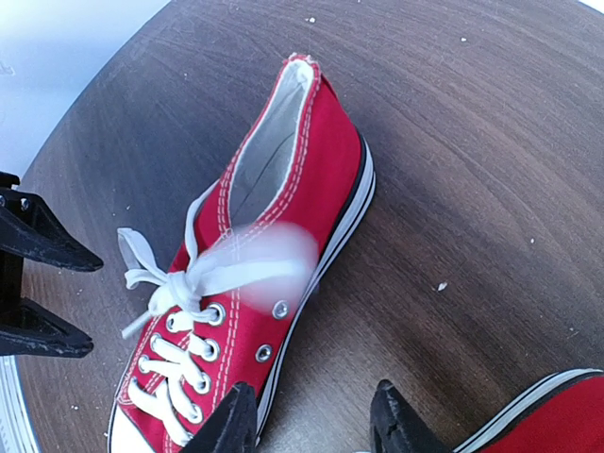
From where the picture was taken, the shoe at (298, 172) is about 12.5 cm away.
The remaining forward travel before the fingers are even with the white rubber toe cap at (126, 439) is 0.7 cm.
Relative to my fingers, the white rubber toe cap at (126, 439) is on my left.
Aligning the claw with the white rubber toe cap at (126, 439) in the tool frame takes 9.9 cm left and 7.1 cm down.
